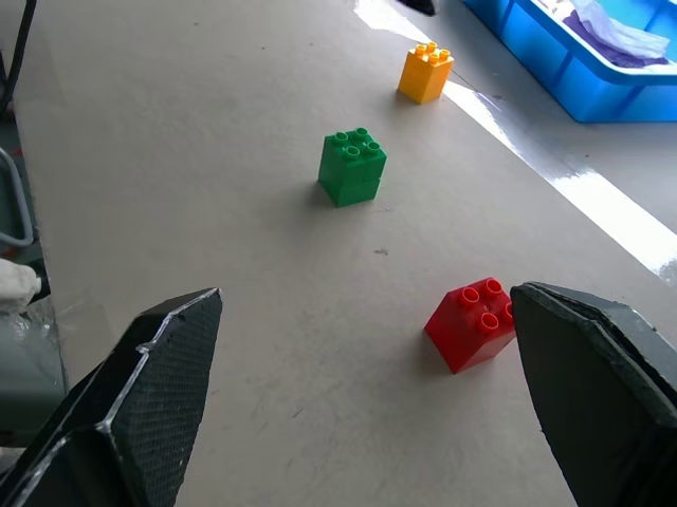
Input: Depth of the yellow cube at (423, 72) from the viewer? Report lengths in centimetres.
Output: 34.5 cm
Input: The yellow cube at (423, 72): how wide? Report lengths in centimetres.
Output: 4.1 cm
